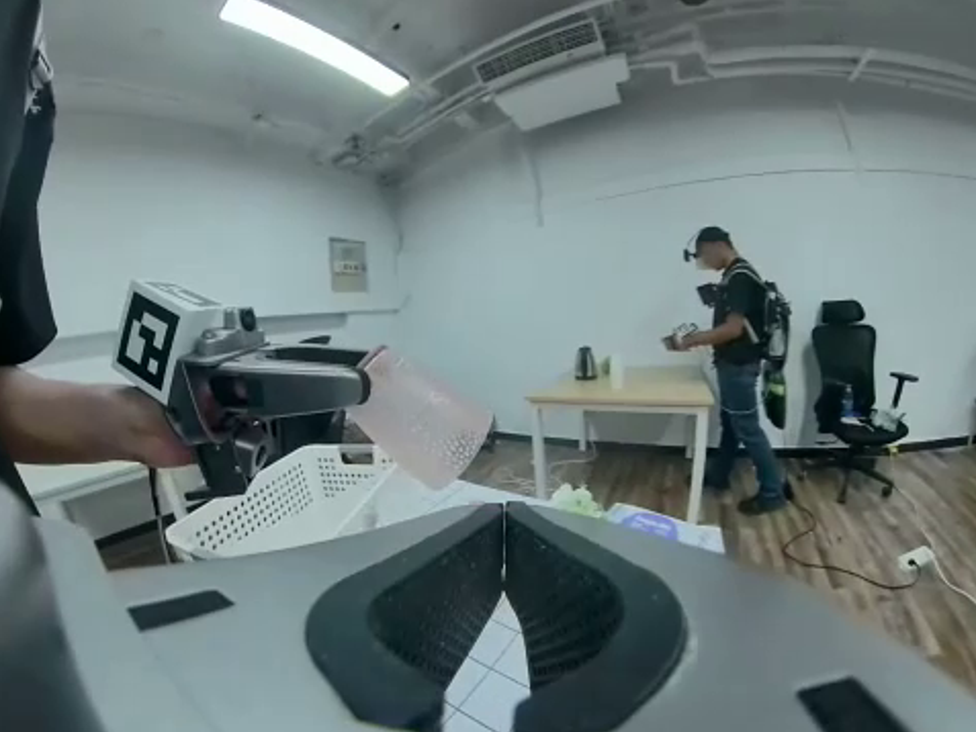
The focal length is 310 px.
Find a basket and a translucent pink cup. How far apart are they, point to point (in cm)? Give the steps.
Basket: at (307, 499), depth ≈ 54.7 cm
Translucent pink cup: at (430, 430), depth ≈ 21.6 cm
Offset in the image plane ≈ 43.3 cm
Depth offset = 54.7 - 21.6 = 33.1 cm
Total distance = √(offset in the image plane² + depth offset²) = √(43.3² + 33.1²) = 54.5 cm
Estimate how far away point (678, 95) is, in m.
1.87
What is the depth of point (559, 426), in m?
2.79
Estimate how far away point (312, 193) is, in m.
2.54
